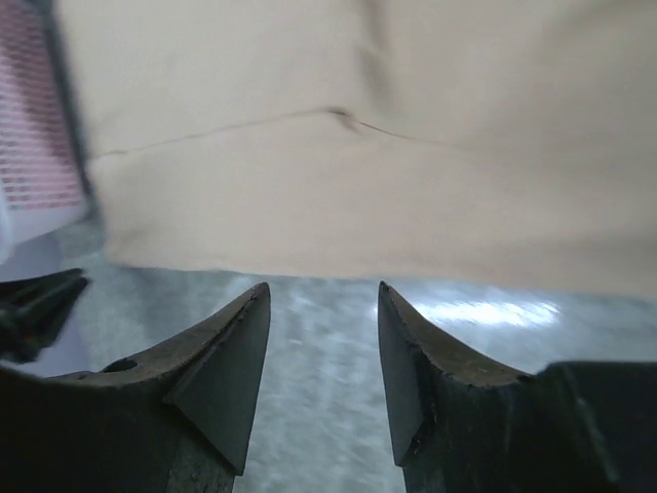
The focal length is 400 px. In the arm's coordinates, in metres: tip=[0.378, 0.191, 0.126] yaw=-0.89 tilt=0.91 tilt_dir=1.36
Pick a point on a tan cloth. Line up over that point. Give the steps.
Tan cloth: pixel (459, 139)
Spot straight below the gripper: (450, 244)
Error right in the image ~ 0.004 m
Error up in the image ~ 0.059 m
Image right, in the arm's axes = (cos(yaw), sin(yaw)) = (cos(-0.89), sin(-0.89)) = (0.629, -0.777)
Image up, in the arm's axes = (-sin(yaw), cos(yaw)) = (0.777, 0.629)
Move = error right * image right + error up * image up = 0.004 * (0.629, -0.777) + 0.059 * (0.777, 0.629) = (0.048, 0.034) m
New position = tip + move = (0.378, 0.191) + (0.048, 0.034) = (0.426, 0.225) m
Distance to move = sqrt(0.048**2 + 0.034**2) = 0.059 m
Already lined up (within 0.02 m)? 0.059 >= 0.02, so no
